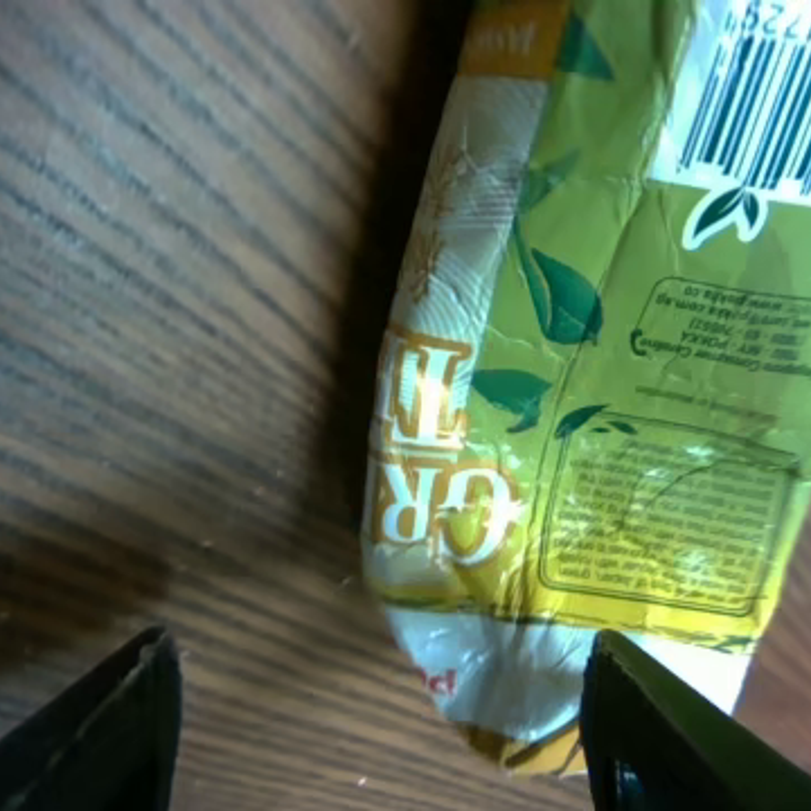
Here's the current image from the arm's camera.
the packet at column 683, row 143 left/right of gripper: right
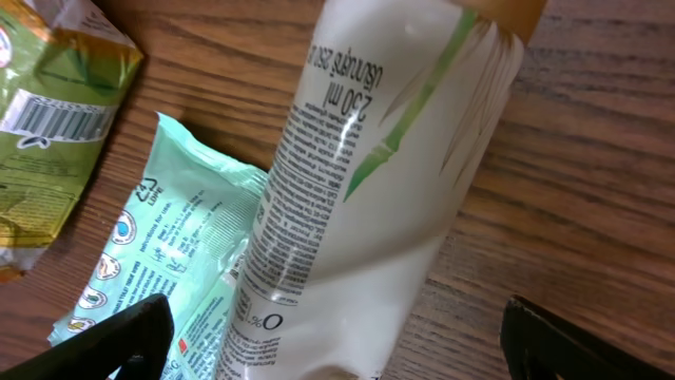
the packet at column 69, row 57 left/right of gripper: left
